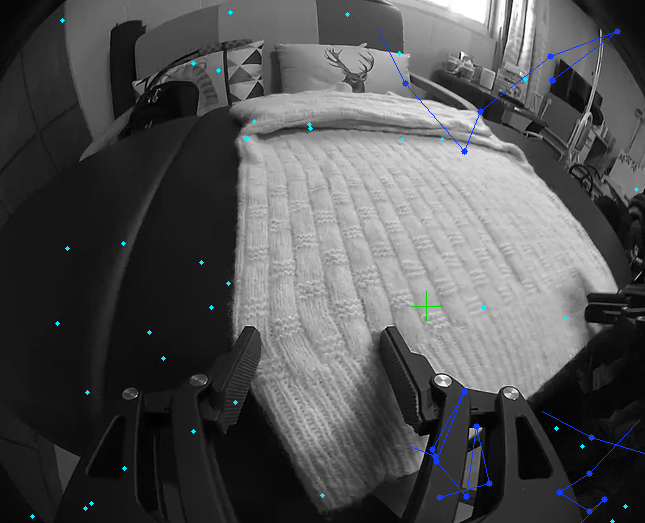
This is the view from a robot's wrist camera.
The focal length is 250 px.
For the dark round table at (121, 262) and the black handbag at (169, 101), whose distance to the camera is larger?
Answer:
The black handbag.
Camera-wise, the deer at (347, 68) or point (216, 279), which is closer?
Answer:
Point (216, 279).
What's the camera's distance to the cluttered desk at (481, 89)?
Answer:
771 millimetres.
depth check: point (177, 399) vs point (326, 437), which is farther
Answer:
Point (326, 437).
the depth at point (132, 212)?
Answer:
209 millimetres.
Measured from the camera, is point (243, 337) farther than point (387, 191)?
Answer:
No.
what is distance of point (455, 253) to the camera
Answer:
156 millimetres.
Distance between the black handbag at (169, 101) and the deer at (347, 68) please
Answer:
597 millimetres.
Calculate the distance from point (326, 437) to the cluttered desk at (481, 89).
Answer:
1409 millimetres.
